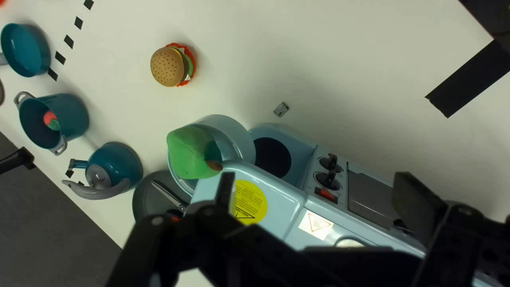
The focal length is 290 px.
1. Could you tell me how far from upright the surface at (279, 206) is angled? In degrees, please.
88°
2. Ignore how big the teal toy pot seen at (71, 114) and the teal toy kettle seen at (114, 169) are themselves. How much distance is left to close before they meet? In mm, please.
24 millimetres
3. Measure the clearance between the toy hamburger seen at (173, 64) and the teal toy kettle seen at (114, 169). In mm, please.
213 millimetres
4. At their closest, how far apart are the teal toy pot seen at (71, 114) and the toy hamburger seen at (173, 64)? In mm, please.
248 millimetres
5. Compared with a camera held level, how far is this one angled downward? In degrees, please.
63°
